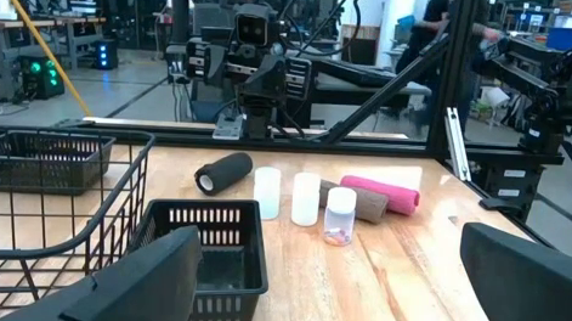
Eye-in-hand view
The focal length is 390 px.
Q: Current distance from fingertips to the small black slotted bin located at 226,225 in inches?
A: Roughly 12.9 inches
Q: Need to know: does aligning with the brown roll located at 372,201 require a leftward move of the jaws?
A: No
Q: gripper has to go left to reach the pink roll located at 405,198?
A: No
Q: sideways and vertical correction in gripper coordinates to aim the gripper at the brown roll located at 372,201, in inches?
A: Right 3.4 inches / down 6.2 inches
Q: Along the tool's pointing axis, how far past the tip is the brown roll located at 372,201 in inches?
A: Roughly 14.5 inches
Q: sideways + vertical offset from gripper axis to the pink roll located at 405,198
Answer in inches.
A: Right 5.3 inches / down 6.4 inches
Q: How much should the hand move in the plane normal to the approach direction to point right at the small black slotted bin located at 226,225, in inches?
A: Left 3.4 inches / down 5.8 inches
